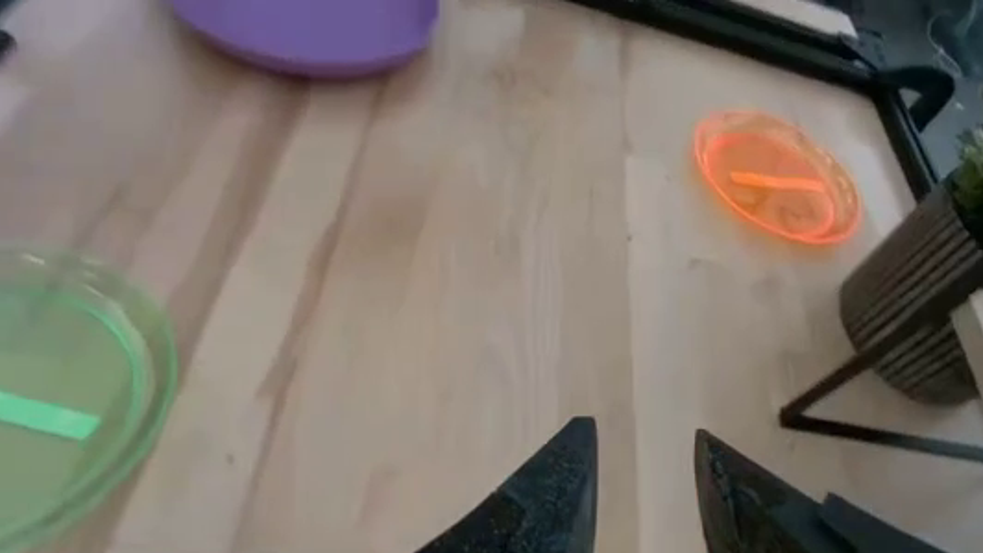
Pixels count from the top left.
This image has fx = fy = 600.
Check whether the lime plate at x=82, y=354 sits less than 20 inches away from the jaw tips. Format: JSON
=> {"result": true}
